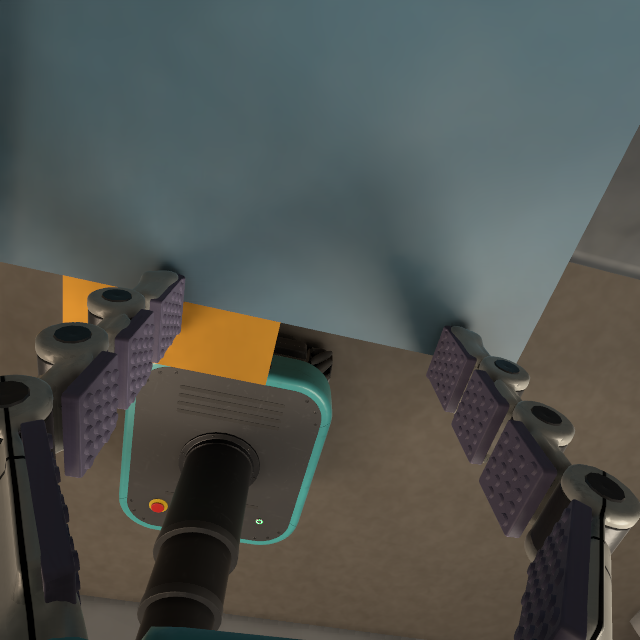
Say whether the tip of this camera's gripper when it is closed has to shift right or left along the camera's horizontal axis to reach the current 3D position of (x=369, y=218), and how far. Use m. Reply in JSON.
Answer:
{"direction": "right", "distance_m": 0.019}

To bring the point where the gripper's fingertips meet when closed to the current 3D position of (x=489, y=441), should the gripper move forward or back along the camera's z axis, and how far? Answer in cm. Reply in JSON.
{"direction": "back", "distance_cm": 2.8}

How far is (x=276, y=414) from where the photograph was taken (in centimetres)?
100.3

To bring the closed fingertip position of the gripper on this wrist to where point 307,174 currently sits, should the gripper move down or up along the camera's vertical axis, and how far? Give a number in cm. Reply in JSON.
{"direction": "up", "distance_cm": 5.3}

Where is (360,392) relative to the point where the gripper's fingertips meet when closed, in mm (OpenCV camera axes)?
(121, 205, 1121)

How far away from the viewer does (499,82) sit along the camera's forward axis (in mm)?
126

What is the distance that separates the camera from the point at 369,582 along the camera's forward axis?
1.644 m

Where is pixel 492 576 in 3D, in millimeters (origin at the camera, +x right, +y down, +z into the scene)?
(654, 972, 1644)

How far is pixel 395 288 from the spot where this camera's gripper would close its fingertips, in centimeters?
3.5

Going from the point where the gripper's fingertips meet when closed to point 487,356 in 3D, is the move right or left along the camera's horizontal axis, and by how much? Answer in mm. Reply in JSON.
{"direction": "right", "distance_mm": 57}

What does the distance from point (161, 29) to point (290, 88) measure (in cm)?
3.8

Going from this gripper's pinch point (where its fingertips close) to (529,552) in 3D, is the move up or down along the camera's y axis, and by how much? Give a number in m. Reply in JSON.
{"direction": "down", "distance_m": 0.047}

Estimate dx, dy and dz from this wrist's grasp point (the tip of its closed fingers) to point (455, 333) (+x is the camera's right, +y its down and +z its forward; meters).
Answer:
(0.050, -0.002, 0.003)

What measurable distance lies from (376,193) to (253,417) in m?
0.922

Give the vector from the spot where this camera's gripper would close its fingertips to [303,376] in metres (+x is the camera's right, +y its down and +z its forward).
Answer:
(-0.035, 0.122, 0.845)

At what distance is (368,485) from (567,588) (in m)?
1.456

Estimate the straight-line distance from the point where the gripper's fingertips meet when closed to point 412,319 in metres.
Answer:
0.038

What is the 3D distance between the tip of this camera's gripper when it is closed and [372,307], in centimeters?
2.5

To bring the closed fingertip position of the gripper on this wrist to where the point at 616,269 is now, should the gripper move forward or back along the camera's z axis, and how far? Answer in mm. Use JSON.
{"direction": "forward", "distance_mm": 70}

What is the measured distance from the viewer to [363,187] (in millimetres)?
138
